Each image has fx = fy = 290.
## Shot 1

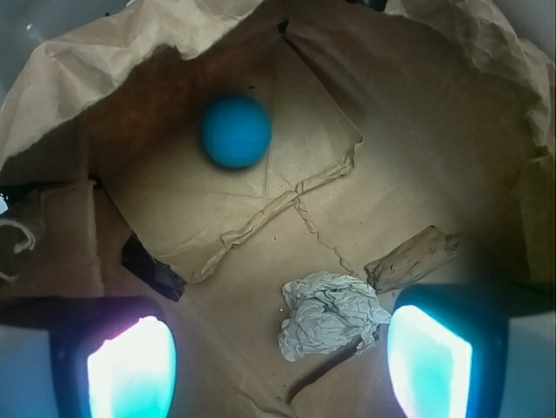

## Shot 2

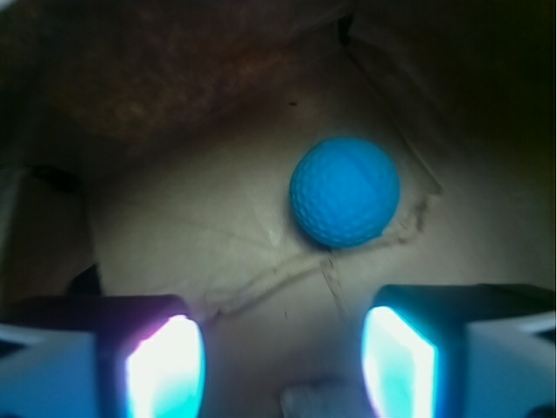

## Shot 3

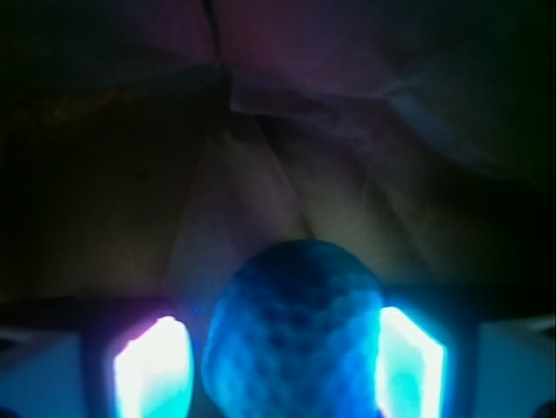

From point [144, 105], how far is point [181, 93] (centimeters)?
The distance is about 1.2 cm.
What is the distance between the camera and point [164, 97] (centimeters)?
8.7 cm from the camera.
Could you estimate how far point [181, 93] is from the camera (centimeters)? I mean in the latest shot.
Its depth is about 8.7 cm.
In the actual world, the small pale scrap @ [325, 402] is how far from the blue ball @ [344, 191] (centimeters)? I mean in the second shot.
Somewhere around 8.8 cm.
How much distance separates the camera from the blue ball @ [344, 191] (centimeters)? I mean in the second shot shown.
I'd estimate 10.5 cm.
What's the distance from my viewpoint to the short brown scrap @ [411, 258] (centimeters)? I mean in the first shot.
The depth is 18.3 cm.
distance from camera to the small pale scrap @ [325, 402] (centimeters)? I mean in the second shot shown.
Close to 11.6 cm.
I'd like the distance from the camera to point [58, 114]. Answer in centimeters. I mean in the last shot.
I'd estimate 8.5 cm.
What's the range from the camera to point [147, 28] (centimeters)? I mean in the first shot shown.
Maybe 7.1 cm.
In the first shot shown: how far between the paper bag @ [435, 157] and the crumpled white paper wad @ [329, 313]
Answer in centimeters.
It's about 11.4 cm.
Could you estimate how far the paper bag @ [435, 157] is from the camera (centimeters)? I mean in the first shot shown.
Its depth is about 17.1 cm.
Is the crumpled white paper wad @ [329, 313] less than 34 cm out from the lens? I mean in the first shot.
yes
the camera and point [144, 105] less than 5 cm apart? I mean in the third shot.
no
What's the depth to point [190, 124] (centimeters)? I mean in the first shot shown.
Depth: 18.3 cm.
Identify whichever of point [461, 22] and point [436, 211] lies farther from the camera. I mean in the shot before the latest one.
Looks like point [436, 211].
